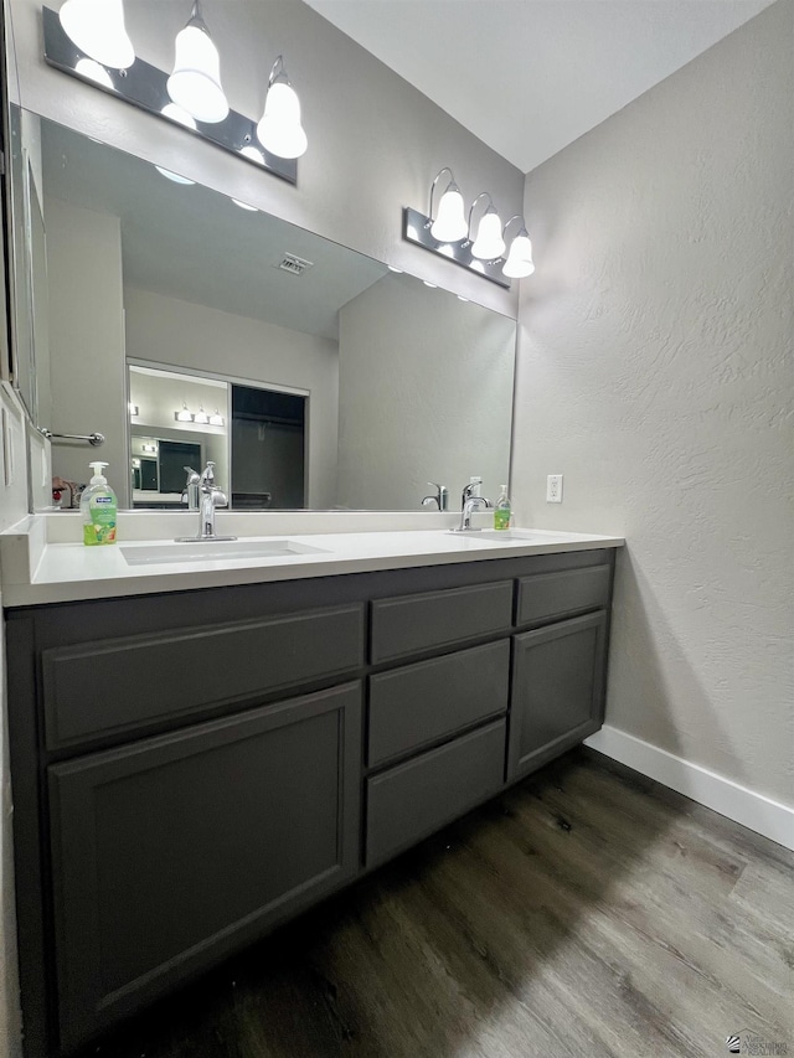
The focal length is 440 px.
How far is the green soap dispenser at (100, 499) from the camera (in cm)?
105.4
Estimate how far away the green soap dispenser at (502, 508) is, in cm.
190.0
